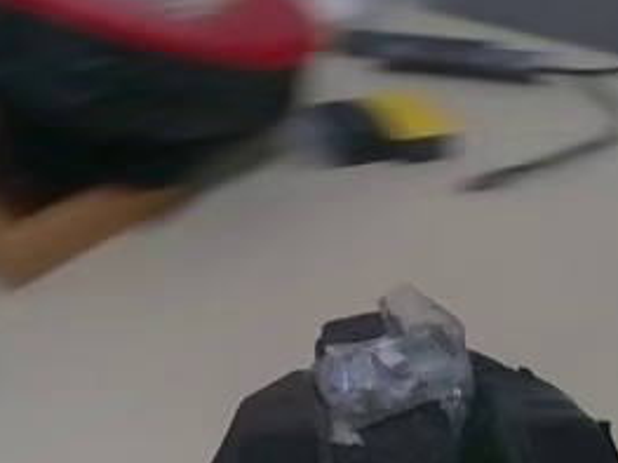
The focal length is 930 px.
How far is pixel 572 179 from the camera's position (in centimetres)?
53.3

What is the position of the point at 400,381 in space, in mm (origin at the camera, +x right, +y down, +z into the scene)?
(8, 14, 84)

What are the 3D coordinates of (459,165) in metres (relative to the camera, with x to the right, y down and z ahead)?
(0.088, -0.037, 0.552)

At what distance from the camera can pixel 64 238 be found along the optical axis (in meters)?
0.459

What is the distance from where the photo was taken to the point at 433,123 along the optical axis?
0.561 metres

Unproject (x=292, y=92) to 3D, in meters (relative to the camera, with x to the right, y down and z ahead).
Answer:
(-0.009, -0.077, 0.532)

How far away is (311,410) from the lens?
7.9cm

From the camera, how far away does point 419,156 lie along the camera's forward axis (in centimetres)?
55.5

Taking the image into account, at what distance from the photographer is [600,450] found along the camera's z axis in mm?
72

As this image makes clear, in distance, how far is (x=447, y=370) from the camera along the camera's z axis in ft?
0.276

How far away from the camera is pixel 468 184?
0.530 metres

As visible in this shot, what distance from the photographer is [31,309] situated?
437mm
